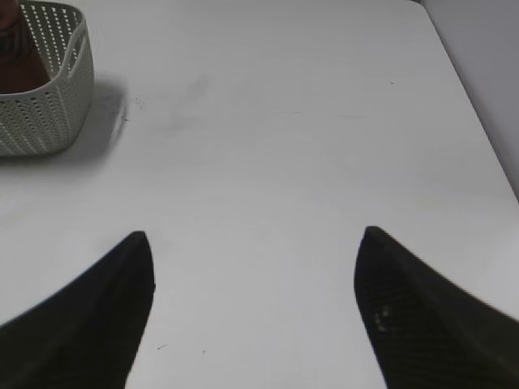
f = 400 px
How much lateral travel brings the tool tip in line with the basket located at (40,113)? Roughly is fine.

18cm to the left.

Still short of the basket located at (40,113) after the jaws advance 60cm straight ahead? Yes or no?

No.

